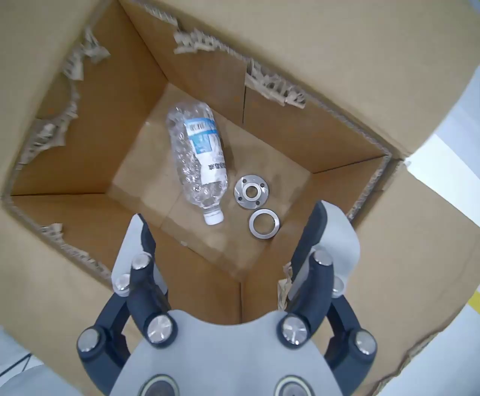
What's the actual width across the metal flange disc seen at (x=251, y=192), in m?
0.058
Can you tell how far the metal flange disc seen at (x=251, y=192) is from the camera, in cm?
31.1
